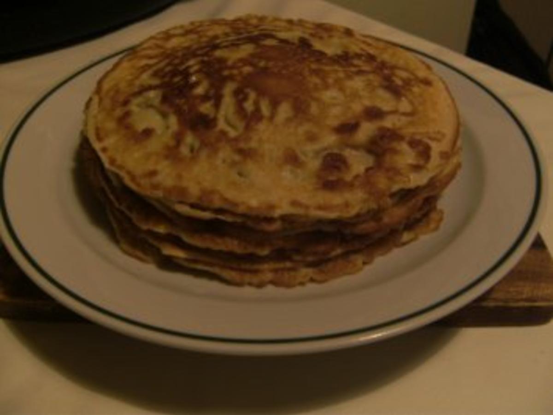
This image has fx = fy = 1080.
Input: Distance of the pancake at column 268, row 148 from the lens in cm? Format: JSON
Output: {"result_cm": 54.5}
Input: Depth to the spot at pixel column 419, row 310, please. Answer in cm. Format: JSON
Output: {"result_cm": 50.6}
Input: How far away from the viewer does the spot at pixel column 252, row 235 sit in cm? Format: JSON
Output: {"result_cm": 52.1}
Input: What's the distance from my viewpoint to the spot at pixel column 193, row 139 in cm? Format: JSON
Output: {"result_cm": 55.3}
